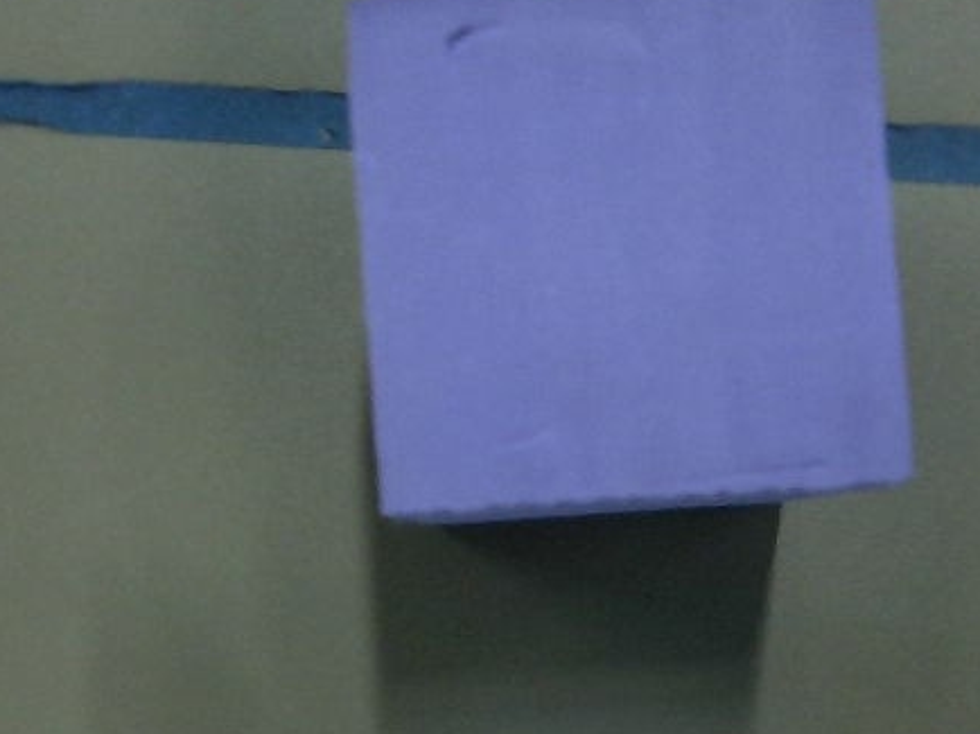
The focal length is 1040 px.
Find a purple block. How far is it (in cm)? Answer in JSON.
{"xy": [624, 175], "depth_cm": 11.6}
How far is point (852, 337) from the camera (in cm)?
11.6
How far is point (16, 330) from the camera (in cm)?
17.6
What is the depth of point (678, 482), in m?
0.115
